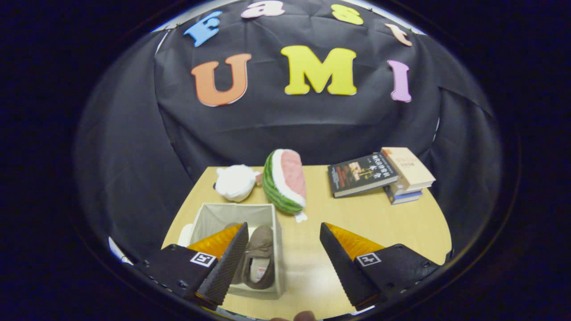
Can you tell how far the table at 378,218 is from the camera in centimeters?

39.2

Please report the distance between the lens and the spot at pixel 370,238. Answer in centimeters.

33.1

From the camera, how far is the spot at pixel 378,123 in centimeters?

66.9

What's the range from the camera to the spot at pixel 223,236 in centimeters?

10.9

Is the camera closer to the spot at pixel 286,138 than to the spot at pixel 240,181?

nope

The spot at pixel 281,141 from the table at 378,218, distance in centimeters?

61.3

farther from camera: the spot at pixel 211,204 than the spot at pixel 281,141?

nope

What's the distance between the spot at pixel 378,123 and the spot at pixel 370,238 in centimeters?

67.1

